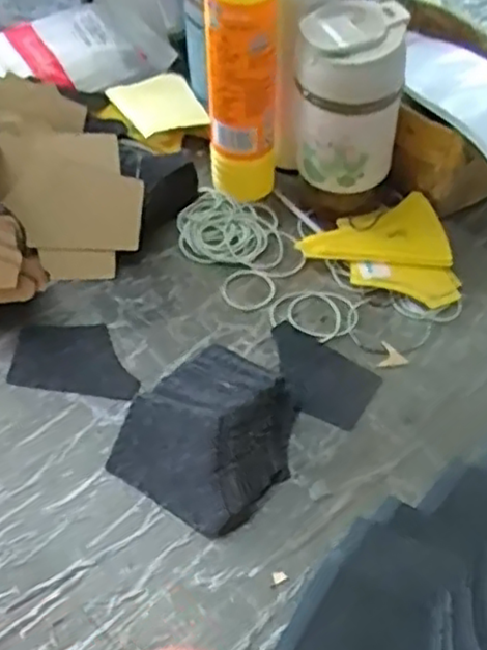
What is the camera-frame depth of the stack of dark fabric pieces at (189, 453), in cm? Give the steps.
Edges: (264, 367), (167, 512)
Physical size across the view ≈ 11.5 cm
Size in pixels = √((264 − 167)² + (512 − 367)²) = 174 px
Focal length ≈ 710 px
Distance = focal length × physical size ÷ size in pixels = 710 × 11.5 ÷ 174 = 46.9 cm
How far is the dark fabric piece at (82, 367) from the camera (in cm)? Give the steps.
Edges: (10, 364), (140, 383)
Physical size across the view ≈ 9.7 cm
Size in pixels = √((140 − 10)² + (383 − 364)²) = 131 px
Distance = focal length × physical size ÷ size in pixels = 710 × 9.7 ÷ 131 = 52.6 cm
